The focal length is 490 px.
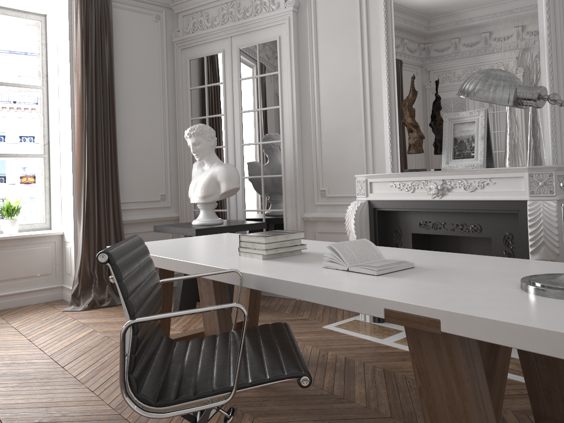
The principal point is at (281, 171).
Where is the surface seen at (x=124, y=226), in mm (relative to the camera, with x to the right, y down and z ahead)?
(-1644, 570, 5073)

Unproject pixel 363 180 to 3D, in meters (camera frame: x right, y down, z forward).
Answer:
(0.64, 0.07, 3.81)

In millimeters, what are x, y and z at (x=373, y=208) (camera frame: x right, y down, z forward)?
(704, 280, 3738)

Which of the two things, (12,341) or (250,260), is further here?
(12,341)

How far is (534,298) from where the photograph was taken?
134 centimetres

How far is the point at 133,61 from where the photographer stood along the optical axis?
5.22 metres

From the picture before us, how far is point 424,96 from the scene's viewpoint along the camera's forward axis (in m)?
3.83

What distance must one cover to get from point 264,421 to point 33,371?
5.31 feet

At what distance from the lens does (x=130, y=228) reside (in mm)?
5115

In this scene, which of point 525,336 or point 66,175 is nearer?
point 525,336

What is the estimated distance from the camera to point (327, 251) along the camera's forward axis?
195 centimetres

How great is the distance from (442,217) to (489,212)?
413mm

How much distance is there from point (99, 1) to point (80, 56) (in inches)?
23.8

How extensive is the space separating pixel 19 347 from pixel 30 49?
5752mm

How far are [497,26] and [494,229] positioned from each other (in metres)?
1.41

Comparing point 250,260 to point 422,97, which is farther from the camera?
point 422,97

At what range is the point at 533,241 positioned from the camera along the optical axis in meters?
2.74

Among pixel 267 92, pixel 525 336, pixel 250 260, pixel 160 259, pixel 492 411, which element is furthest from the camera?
pixel 267 92

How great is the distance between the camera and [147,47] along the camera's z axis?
5.33 m

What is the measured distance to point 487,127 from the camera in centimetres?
345

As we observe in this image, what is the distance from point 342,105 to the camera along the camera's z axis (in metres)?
4.39

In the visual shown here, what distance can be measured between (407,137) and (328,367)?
76.3 inches

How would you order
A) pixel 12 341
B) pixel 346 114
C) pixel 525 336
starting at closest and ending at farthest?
pixel 525 336
pixel 12 341
pixel 346 114
